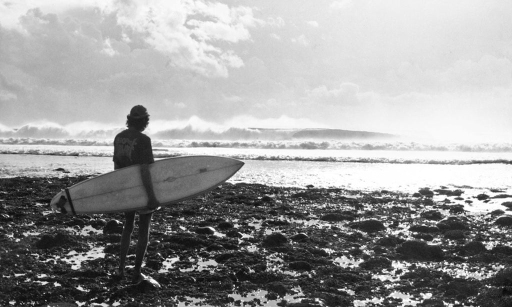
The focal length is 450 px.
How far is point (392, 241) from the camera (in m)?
6.016
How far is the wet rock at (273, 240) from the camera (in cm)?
594.5
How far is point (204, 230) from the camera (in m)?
6.504
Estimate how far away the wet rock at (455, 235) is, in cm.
634.4
